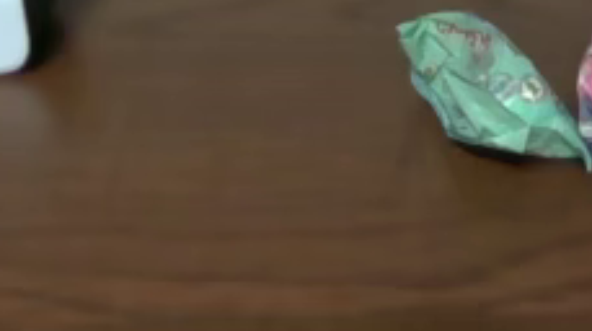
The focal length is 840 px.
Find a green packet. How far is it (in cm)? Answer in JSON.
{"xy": [476, 81], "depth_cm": 39.7}
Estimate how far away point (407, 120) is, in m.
0.429
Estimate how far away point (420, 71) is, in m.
0.422
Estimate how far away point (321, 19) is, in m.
0.526
